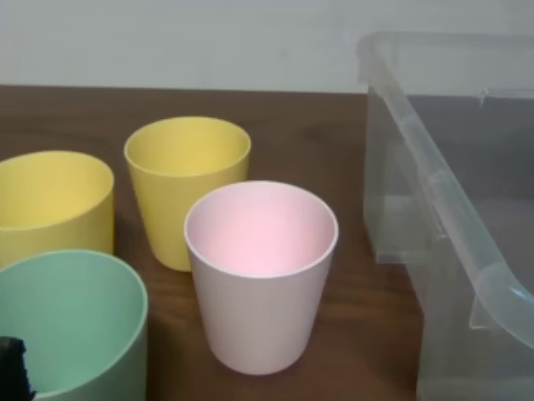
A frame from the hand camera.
Operator: Imagine looking back at the camera from the far side of the scene. Would the mint cup located at x=65, y=302 be on your right or left compared to the pink cup located at x=261, y=222?
A. left
B. right
Robot: B. right
Operator: If the image were flipped left-to-right, on which side of the mint cup located at x=65, y=302 would the pink cup located at x=261, y=222 be, left or right?
A. right
B. left
Robot: B. left
